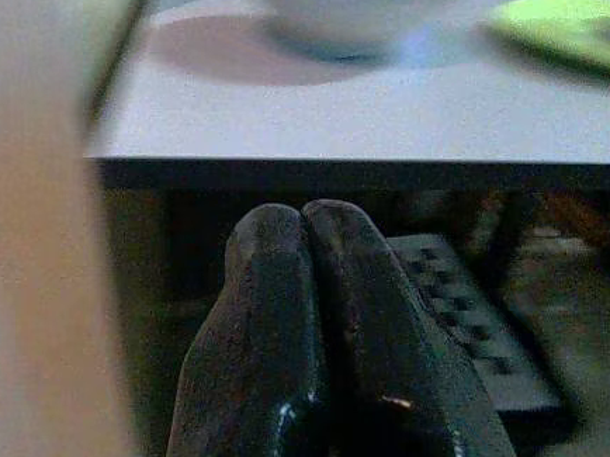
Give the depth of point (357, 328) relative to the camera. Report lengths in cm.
6.6
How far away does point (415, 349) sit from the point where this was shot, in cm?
6.4
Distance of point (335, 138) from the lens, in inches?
12.3
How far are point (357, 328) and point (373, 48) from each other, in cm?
37.0
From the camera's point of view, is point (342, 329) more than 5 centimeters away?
yep
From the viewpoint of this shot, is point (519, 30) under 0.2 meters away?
nope
